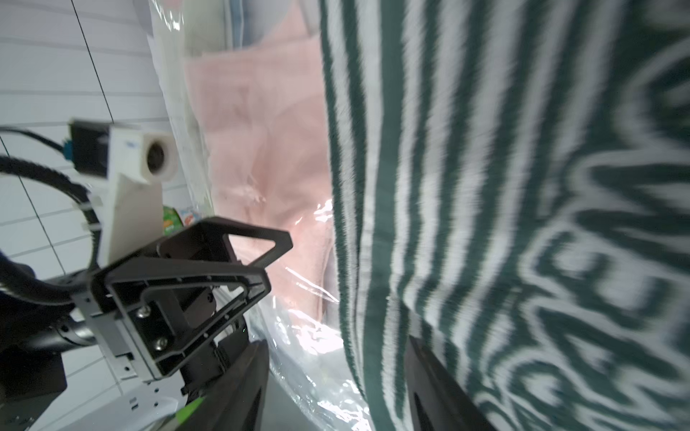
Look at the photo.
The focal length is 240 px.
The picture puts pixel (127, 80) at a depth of 55.7 cm.
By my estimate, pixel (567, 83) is 7.7 cm from the camera.
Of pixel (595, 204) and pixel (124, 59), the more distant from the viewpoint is pixel (124, 59).
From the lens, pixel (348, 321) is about 18.4 cm away.
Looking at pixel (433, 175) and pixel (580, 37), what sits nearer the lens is pixel (580, 37).
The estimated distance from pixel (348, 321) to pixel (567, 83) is 17.0 cm.
